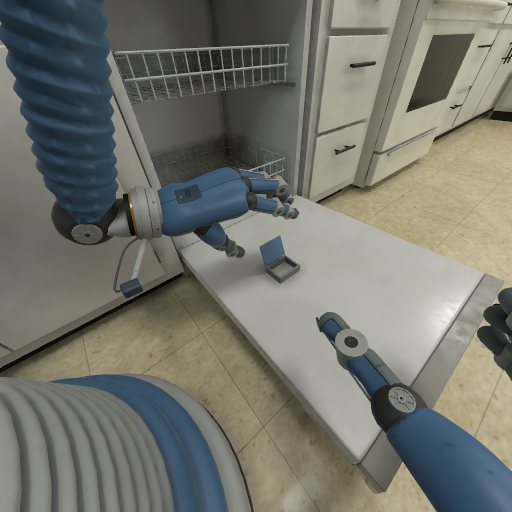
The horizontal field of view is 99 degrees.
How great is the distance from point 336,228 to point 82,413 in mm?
784

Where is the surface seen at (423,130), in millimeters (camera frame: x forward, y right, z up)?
(1308, 1012, 758)

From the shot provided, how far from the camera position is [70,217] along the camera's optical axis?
0.946ft

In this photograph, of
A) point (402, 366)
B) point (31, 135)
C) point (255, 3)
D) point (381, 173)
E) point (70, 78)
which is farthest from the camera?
point (381, 173)

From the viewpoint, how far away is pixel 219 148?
1.216m

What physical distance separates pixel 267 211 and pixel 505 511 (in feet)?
1.212

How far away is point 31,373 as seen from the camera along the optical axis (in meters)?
0.622

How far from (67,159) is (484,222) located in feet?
4.967

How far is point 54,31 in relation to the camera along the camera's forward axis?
0.177 metres

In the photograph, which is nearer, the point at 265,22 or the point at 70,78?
the point at 70,78

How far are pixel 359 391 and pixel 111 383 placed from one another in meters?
0.434

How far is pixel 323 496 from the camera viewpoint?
1.384 feet

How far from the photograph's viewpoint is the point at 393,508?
40.7 cm

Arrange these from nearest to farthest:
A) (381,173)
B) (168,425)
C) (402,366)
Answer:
(168,425) → (402,366) → (381,173)

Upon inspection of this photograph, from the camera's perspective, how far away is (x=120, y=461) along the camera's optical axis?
227 mm

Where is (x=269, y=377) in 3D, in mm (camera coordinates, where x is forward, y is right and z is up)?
(582, 36, -327)

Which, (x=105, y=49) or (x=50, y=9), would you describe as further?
(x=105, y=49)

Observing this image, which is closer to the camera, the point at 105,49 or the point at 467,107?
the point at 105,49

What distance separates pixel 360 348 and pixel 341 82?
94.6 cm

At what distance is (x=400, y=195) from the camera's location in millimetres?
1251

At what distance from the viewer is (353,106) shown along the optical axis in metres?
0.890

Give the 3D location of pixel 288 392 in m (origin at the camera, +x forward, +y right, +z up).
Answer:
(0.554, 0.083, -0.350)

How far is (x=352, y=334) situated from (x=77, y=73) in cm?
35.6
